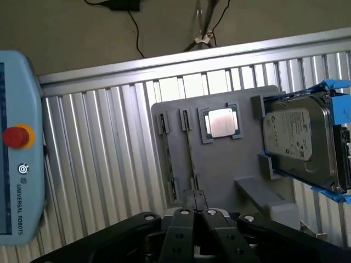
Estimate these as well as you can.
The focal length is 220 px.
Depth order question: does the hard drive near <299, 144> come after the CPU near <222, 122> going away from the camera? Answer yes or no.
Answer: no
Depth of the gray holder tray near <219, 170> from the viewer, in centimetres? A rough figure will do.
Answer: 35 cm
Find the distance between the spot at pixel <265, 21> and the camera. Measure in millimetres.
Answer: 1164 mm
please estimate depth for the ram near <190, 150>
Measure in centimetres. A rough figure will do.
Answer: 34 cm
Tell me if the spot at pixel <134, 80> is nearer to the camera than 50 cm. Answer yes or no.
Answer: yes
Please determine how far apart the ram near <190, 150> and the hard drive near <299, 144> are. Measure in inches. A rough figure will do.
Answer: 6 in
